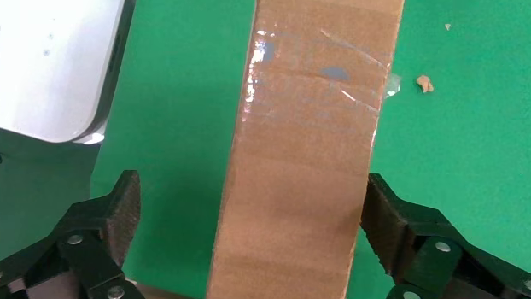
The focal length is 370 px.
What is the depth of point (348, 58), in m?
0.118
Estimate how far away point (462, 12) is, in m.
0.351
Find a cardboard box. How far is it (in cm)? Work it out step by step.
Location: (328, 15)
Edges: (231, 148), (367, 172)
Span in the image = sqrt((367 - 231)**2 + (172 - 148)**2) = 138 px
True span ~ 4.5 cm
Depth = focal length * true span / span in the image = 370 * 4.5 / 138 = 12.1 cm
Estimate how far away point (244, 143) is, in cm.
12.2
